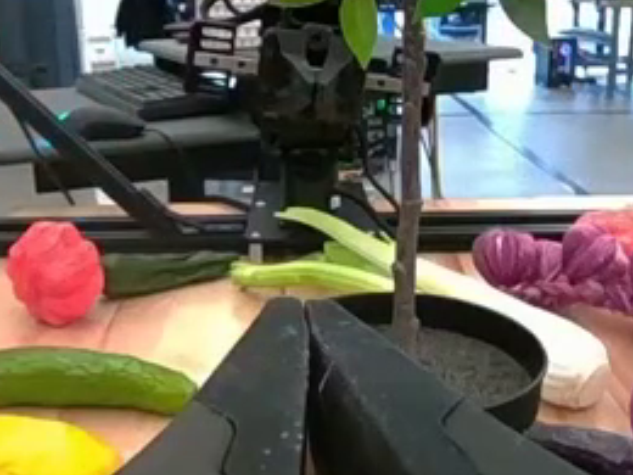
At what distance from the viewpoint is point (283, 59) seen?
0.55 meters

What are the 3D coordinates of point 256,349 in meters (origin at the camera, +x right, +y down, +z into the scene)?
(-0.007, 0.012, 0.088)

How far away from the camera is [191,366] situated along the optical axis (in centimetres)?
55.5

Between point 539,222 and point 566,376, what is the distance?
0.36m

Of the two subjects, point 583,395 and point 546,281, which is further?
point 546,281

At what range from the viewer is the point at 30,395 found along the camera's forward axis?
487mm

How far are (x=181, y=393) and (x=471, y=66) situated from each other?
849 mm

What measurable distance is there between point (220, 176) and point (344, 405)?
0.97 meters

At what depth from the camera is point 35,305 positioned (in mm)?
608

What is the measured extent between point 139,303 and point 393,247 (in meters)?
0.22

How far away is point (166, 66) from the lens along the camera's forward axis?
4.605 feet

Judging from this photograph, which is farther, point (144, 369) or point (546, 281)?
point (546, 281)

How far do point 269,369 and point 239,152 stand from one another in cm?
97.5

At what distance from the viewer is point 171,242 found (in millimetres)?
785

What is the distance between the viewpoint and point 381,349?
0.292 ft

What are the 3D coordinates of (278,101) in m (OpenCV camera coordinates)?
(-0.028, -0.097, 0.556)

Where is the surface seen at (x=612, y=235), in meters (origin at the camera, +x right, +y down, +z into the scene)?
(0.220, -0.003, 0.620)

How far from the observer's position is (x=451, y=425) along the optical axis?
0.07 m

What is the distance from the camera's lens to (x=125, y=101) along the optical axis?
3.873 ft
